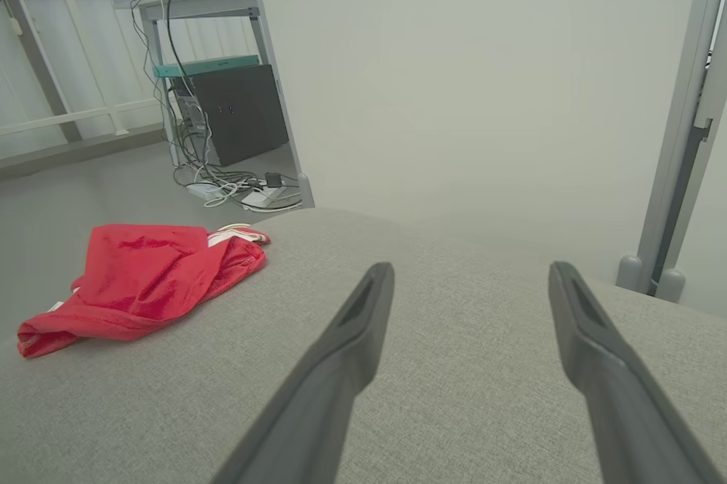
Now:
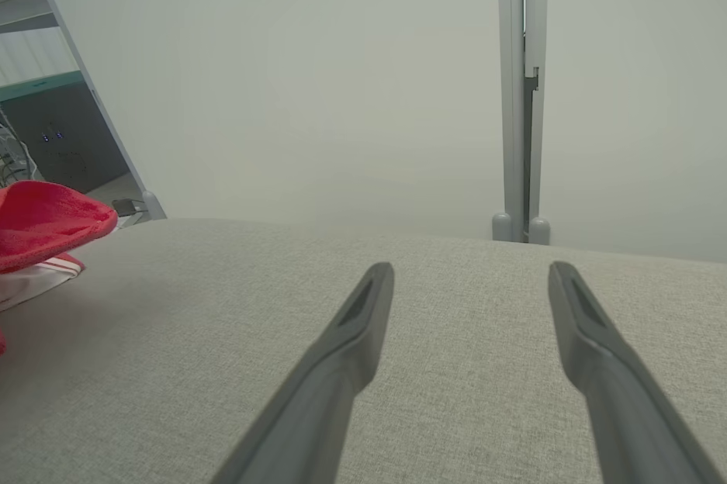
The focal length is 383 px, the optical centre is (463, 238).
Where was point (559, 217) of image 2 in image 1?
[695, 273]
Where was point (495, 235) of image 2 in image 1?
[620, 276]
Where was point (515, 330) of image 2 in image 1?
[687, 409]
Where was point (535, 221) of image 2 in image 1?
[669, 272]
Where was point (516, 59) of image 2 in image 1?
[689, 102]
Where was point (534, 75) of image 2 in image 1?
[705, 126]
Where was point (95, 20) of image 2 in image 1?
[292, 23]
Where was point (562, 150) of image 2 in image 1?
[719, 206]
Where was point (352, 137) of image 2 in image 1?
[496, 157]
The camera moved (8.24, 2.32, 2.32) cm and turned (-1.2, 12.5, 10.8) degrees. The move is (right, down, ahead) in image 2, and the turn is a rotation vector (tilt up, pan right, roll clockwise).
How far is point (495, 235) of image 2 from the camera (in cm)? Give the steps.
Same point in image 1: (620, 276)
Lens distortion: small
With the camera's turn undone = (620, 276) rotated by (1.2, -12.5, -10.8) degrees = (533, 245)
Parallax in x = 533 - 495 = 38 px
Pixels from centre = 533 - 463 = 70 px
Depth = (focal length * move right - pixels from centre * move ahead) / parallax = (383 * 8.24 - 70 * 2.32) / 38 = (3155.92 - 162.4) / 38 = 2993.52 / 38 = 78.8 cm
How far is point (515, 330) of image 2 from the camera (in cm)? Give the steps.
Same point in image 1: (687, 409)
Lens distortion: small
With the camera's turn undone = (687, 409) rotated by (1.2, -12.5, -10.8) degrees = (609, 350)
Parallax in x = 609 - 515 = 94 px
Pixels from centre = 609 - 463 = 146 px
Depth = (focal length * move right - pixels from centre * move ahead) / parallax = (383 * 8.24 - 146 * 2.32) / 94 = (3155.92 - 338.72) / 94 = 2817.2 / 94 = 30.0 cm
